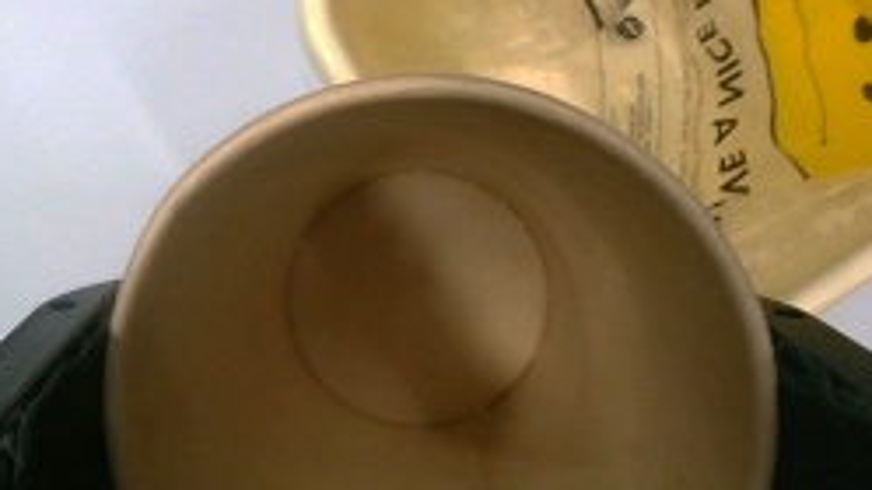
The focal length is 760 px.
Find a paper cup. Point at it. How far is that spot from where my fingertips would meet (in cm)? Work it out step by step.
Where the fingertips would meet: at (395, 337), depth ≈ 11.2 cm
Paper cup: at (436, 400), depth ≈ 16.4 cm
Forward = object depth − fingertip depth = 16.4 − 11.2 = 5.2 cm
Right of the fingertips ≈ 1.3 cm
Down from the fingertips ≈ 1.7 cm
Distance = √(forward² + right² + down²) = √(5.2² + 1.3² + 1.7²) = 5.6 cm
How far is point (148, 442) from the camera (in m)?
0.086
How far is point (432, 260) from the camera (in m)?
0.156
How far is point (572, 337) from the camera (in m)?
0.137
